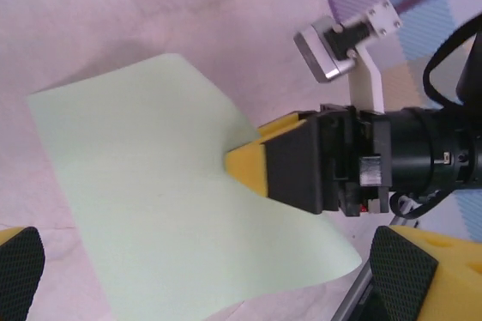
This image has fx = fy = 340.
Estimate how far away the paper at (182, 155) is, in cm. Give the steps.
Actual size ≈ 19.5 cm
Endpoints: (144, 61), (241, 300)
Size in pixels = √((241 - 144)² + (300 - 61)²) = 258 px
Distance = focal length · actual size / size in pixels = 340 · 19.5 / 258 = 25.7 cm
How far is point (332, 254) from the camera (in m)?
0.234
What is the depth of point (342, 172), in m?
0.211
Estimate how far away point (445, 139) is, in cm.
20.8
